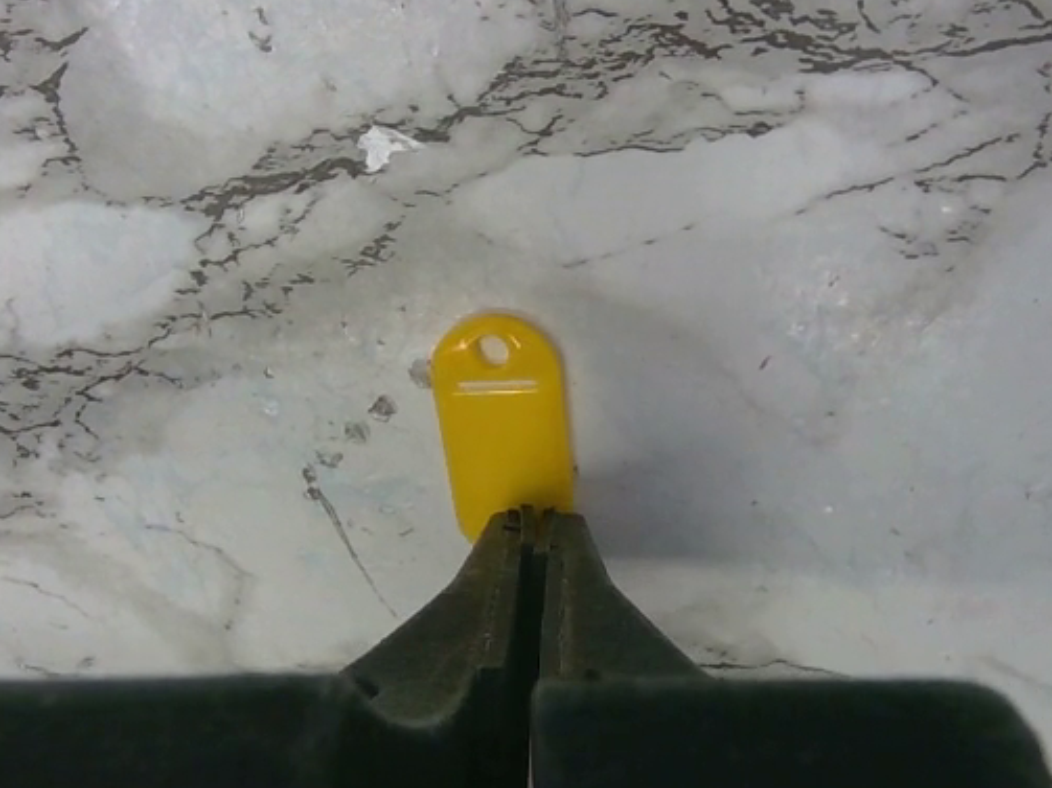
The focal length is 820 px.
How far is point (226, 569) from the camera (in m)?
0.168
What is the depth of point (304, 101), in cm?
12.4
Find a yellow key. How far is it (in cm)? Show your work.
Pixel: (496, 366)
Endpoints: (443, 433), (564, 411)
Span in the image = √((564 - 443)² + (433 - 411)²) = 123 px
Physical span ≈ 2.2 cm
Distance from the camera = focal length × physical span / span in the image = 820 × 2.2 / 123 = 14.7 cm
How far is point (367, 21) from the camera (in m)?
0.118
